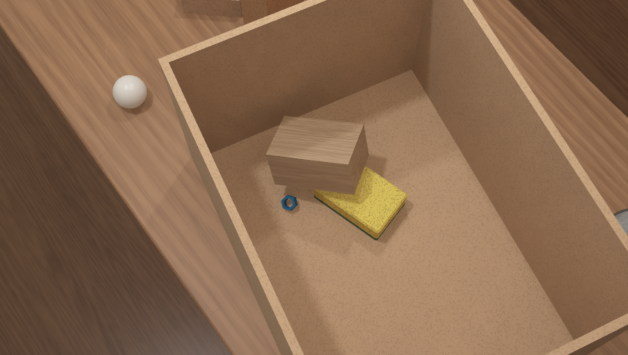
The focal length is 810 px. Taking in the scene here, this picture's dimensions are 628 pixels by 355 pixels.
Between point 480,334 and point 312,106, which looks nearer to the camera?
point 480,334

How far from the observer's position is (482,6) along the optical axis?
1043 millimetres

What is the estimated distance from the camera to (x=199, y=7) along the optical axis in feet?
3.363

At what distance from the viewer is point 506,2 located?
3.430 feet

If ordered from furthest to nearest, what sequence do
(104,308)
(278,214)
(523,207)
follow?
(104,308), (278,214), (523,207)

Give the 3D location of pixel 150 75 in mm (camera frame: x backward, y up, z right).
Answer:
(-1005, 128, -204)

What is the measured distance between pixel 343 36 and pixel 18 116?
4.231 feet

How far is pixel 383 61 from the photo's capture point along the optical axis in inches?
37.43

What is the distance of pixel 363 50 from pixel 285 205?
0.645 feet

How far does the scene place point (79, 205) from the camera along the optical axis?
5.999ft

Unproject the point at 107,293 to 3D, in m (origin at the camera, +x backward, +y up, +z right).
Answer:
(-1.748, -0.251, -0.447)

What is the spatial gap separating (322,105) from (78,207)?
3.340ft

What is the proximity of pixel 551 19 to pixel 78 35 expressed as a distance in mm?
1354

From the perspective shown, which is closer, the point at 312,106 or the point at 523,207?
the point at 523,207

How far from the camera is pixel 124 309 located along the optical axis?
68.25 inches

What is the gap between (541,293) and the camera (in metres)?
0.890

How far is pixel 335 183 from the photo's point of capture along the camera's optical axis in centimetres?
87.7
